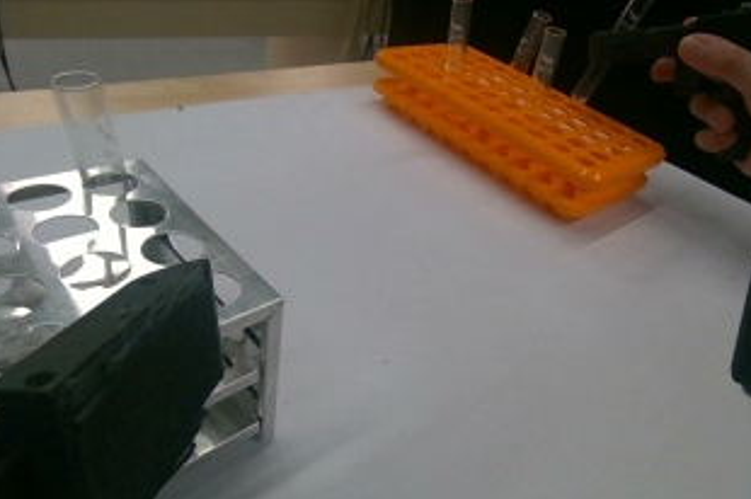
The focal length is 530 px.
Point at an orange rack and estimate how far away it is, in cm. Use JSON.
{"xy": [536, 139], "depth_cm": 39.0}
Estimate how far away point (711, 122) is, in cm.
40.8
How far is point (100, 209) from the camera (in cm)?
18.1
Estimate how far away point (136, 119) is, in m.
0.380
